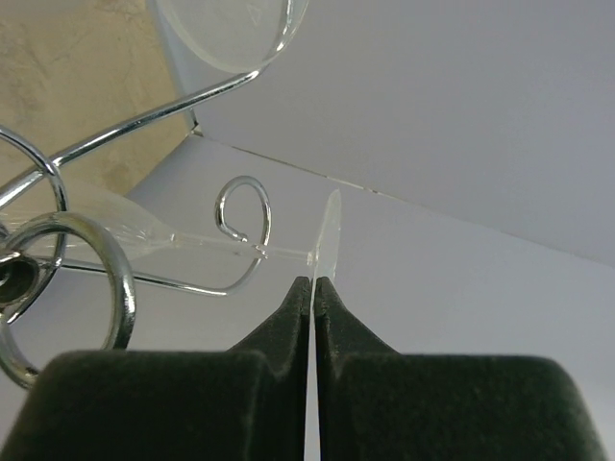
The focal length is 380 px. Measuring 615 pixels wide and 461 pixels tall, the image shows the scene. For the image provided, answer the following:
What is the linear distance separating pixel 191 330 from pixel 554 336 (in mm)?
443

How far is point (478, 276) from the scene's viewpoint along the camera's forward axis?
0.505m

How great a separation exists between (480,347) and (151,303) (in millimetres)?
414

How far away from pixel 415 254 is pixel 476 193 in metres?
0.119

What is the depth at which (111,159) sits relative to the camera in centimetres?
50.0

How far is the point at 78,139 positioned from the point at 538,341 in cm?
60.2

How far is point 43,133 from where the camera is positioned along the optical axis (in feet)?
1.328

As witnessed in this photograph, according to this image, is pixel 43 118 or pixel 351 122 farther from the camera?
pixel 351 122

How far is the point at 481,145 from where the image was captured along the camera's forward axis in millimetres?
462

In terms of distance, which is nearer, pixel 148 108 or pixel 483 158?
pixel 483 158

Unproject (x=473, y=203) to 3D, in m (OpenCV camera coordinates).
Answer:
(0.227, -0.046, 0.536)

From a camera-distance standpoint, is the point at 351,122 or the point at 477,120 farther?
the point at 351,122

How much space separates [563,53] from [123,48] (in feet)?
1.594

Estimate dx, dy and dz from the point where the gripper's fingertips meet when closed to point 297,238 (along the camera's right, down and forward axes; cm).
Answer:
(-2.3, -1.1, 39.7)

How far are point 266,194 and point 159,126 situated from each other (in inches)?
7.38

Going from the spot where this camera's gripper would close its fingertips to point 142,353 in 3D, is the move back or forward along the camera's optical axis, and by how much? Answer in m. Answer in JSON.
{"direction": "back", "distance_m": 0.115}

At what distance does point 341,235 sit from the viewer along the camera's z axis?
548 mm

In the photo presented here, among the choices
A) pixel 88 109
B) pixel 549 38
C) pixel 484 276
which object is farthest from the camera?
pixel 484 276

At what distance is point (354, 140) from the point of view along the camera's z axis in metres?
0.542

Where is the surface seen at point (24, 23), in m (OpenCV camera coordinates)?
(-0.275, -0.202, 0.355)

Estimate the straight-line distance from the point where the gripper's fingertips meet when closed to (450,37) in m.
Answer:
0.351

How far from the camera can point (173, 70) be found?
0.550 m

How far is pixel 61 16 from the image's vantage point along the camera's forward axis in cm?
38.2

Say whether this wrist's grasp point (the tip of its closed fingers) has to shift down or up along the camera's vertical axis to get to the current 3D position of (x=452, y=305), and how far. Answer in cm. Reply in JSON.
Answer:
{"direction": "down", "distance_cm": 7.4}

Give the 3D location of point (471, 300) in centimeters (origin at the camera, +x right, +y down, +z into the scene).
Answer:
(20.3, 8.3, 48.4)

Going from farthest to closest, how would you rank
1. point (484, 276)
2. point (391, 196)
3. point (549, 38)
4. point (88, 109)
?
1. point (391, 196)
2. point (484, 276)
3. point (88, 109)
4. point (549, 38)

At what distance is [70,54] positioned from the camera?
40.2 centimetres
